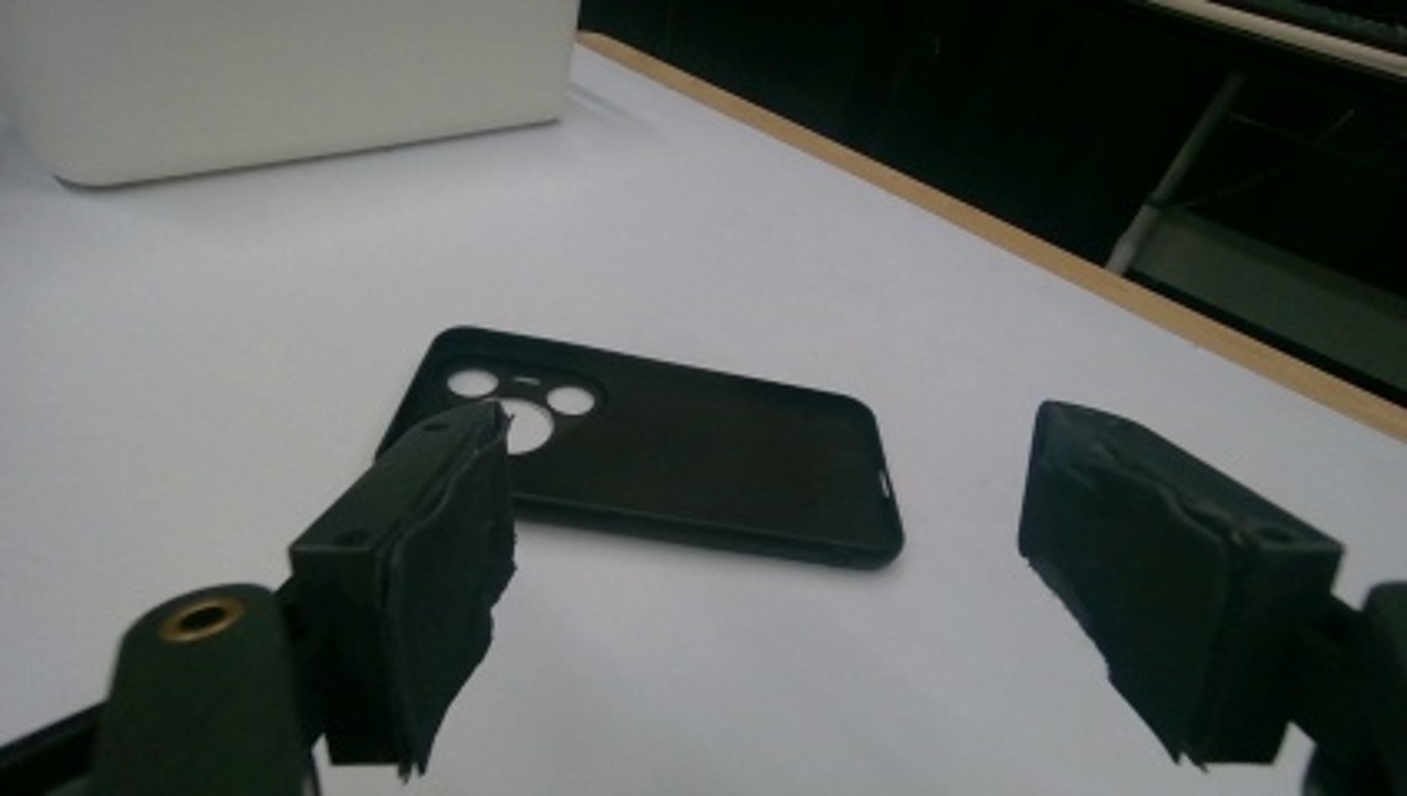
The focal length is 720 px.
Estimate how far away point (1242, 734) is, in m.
0.07
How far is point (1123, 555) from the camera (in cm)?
8.0
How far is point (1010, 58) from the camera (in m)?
1.62
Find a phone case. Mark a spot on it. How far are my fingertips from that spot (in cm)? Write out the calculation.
Where the fingertips would meet: pixel (759, 439), depth ≈ 11.2 cm
Phone case: pixel (665, 449), depth ≈ 24.8 cm
Ahead = object depth - fingertip depth = 24.8 - 11.2 = 13.6 cm
Right of the fingertips ≈ -2.1 cm
Down from the fingertips ≈ 1.1 cm
Distance = √(ahead² + right² + down²) = √(13.6² + (-2.1)² + 1.1²) = 13.8 cm
